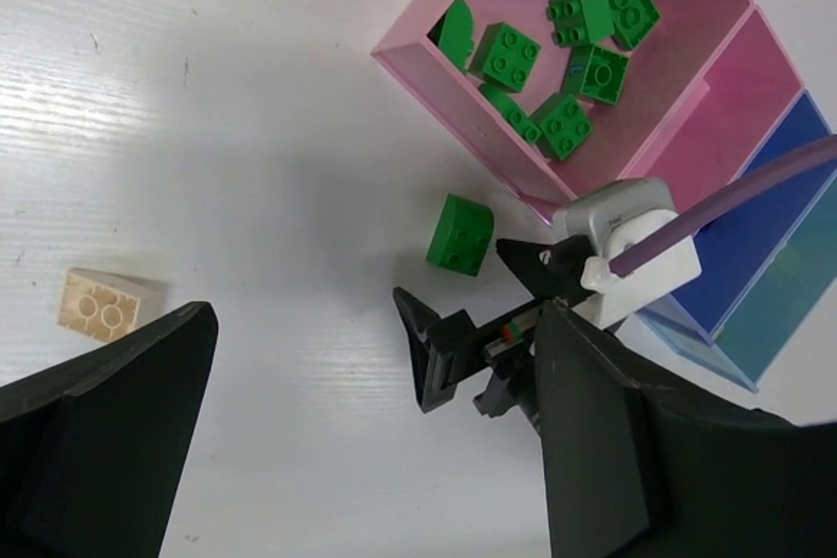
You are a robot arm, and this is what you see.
> Which way should the large pink box located at (682, 79) slide to get closer to the centre of the photo, right or left? Return JSON.
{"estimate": "left"}
> Would a gripper entering from the left border of the photo reach the green lego located at (638, 15) sooner than one entering from the right border? Return JSON.
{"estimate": "no"}
